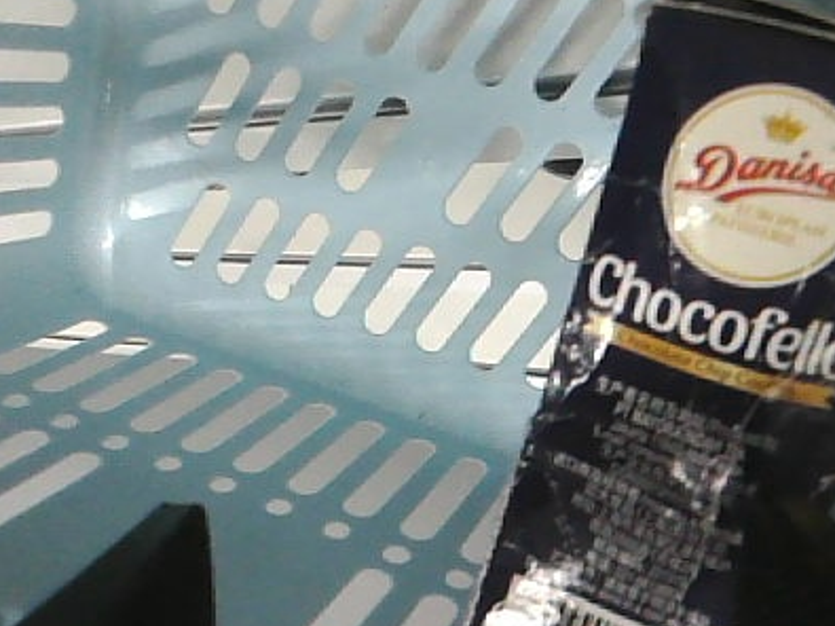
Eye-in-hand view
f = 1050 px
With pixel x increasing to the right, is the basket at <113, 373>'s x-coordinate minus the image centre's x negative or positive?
negative
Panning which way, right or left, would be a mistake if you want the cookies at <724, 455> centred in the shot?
left
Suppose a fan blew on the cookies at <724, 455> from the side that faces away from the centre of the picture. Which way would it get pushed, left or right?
left
